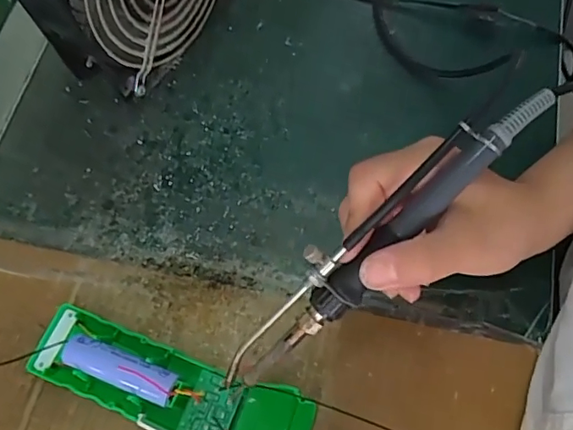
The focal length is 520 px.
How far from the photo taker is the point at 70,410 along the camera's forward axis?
30.2 centimetres

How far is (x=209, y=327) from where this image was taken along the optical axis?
31.6 centimetres

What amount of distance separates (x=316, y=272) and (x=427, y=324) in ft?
0.360

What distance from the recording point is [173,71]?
384 millimetres

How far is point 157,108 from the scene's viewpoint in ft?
1.236

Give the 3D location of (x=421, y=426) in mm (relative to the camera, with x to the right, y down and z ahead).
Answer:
(78, 122, 295)

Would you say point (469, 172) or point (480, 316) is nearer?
point (469, 172)

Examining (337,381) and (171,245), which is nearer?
(337,381)

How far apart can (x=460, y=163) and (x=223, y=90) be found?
0.670 ft

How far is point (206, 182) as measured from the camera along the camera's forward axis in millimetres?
357

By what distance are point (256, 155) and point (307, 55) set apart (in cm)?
8.9

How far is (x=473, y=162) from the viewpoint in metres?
0.234

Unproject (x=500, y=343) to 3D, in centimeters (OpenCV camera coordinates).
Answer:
(12.8, 7.7, 30.3)

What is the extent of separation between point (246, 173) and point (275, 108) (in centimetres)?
5.4

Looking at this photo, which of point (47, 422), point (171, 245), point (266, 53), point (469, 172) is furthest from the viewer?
point (266, 53)

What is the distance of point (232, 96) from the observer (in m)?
0.378

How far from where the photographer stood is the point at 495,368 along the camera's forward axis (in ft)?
0.984

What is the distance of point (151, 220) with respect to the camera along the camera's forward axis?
34.9 cm

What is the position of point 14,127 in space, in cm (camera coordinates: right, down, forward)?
(-19.1, -6.2, 37.5)

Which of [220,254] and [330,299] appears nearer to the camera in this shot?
[330,299]

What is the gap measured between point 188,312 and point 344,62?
8.28 inches

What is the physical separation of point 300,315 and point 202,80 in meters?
0.208

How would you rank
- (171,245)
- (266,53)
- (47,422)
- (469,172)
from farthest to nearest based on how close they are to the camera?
(266,53) > (171,245) > (47,422) > (469,172)
